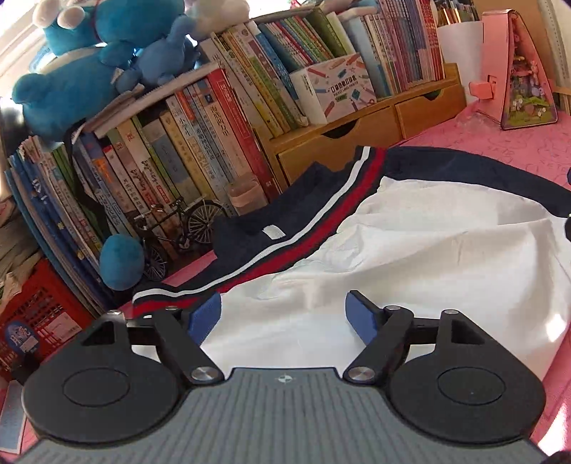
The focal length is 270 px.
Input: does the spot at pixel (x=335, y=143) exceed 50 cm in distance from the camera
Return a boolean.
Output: false
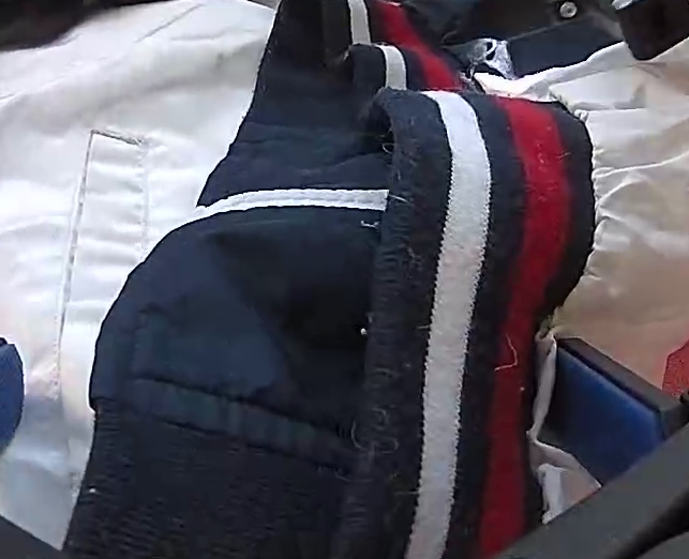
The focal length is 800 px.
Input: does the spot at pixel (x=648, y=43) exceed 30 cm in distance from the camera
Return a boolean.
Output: false
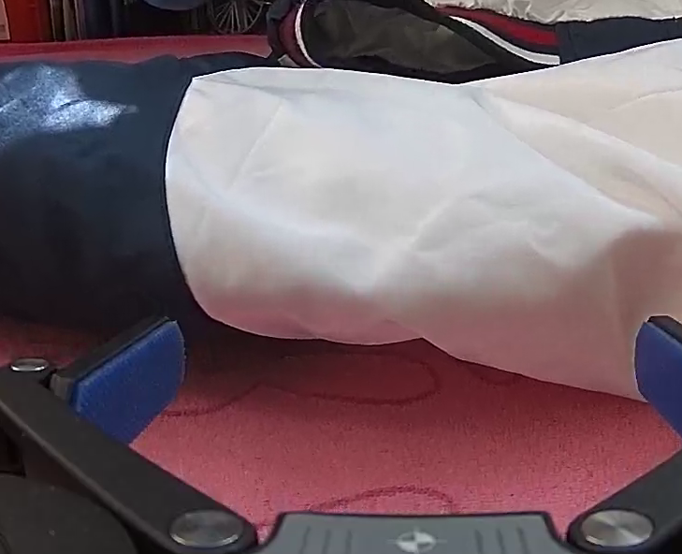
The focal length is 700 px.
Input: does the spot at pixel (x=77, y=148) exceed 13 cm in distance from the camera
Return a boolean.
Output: true
